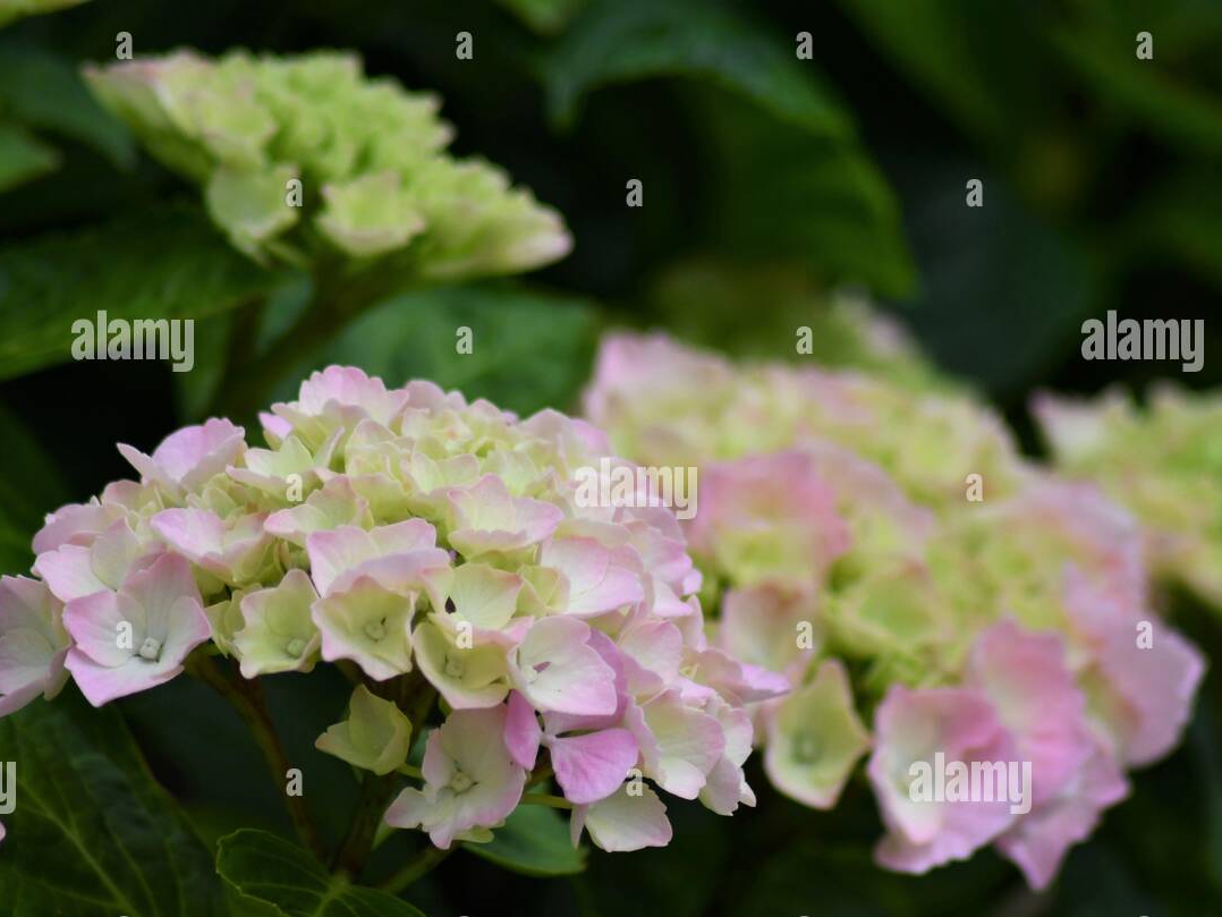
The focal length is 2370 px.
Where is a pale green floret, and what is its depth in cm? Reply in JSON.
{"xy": [816, 739], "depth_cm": 47.7}
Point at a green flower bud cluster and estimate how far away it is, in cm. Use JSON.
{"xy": [328, 166], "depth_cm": 48.1}
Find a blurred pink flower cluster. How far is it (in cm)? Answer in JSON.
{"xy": [914, 601], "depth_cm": 48.7}
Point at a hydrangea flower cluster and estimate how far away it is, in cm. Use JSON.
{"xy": [408, 596], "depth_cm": 38.4}
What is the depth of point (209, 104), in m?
0.47
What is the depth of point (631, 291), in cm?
72.7
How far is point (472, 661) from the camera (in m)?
0.39
